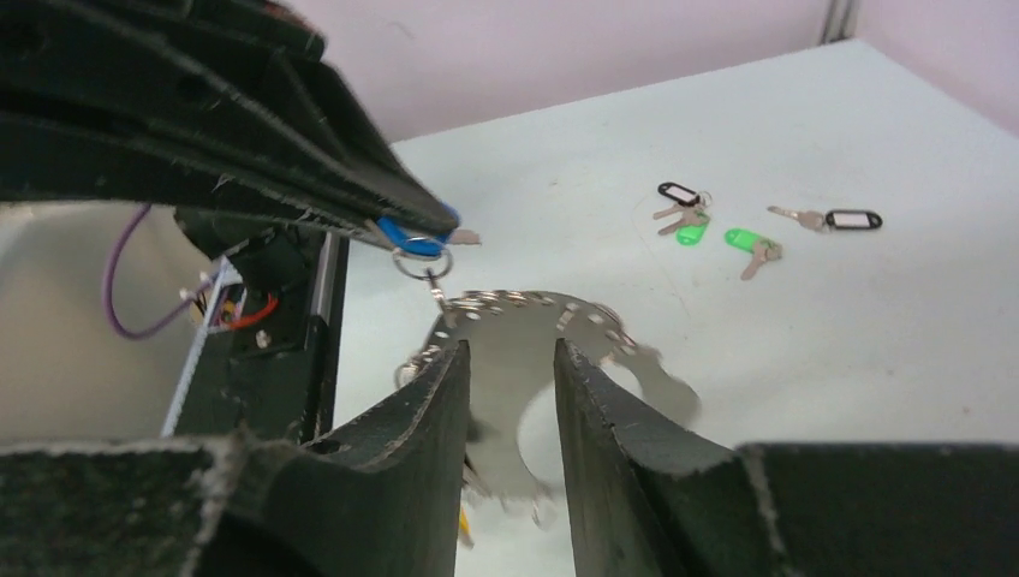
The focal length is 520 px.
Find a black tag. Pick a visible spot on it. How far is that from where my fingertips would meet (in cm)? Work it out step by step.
Where the fingertips would meet: at (511, 350), depth ≈ 14.9 cm
Black tag: at (844, 219), depth ≈ 47.5 cm
Ahead = object depth − fingertip depth = 47.5 − 14.9 = 32.6 cm
Right of the fingertips ≈ 30.6 cm
Down from the fingertips ≈ -8.3 cm
Distance = √(ahead² + right² + down²) = √(32.6² + 30.6² + (-8.3)²) = 45.5 cm
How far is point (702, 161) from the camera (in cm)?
57.2
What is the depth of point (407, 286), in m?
0.517
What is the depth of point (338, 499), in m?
0.044
